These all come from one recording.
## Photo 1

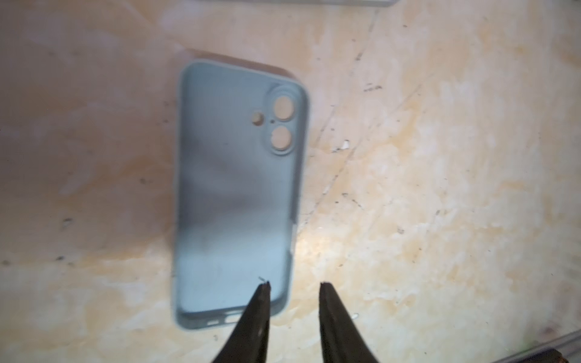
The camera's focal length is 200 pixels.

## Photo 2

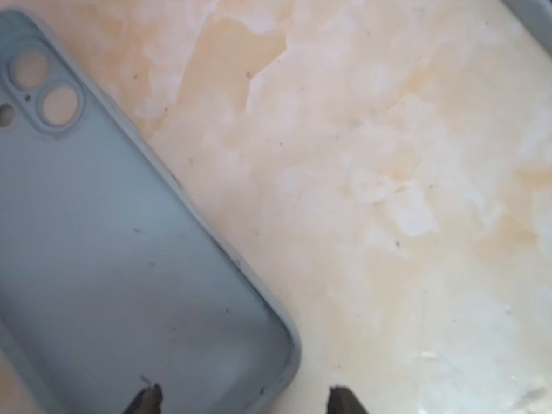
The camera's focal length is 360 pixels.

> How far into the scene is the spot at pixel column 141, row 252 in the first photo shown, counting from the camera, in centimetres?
11.9 centimeters
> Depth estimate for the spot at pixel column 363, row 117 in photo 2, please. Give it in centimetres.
12.6 centimeters
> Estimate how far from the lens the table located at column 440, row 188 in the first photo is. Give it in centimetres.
19.4 centimeters
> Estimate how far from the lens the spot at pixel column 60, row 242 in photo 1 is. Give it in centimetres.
10.6 centimeters
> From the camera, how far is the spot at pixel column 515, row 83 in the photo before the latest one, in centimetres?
20.5 centimeters
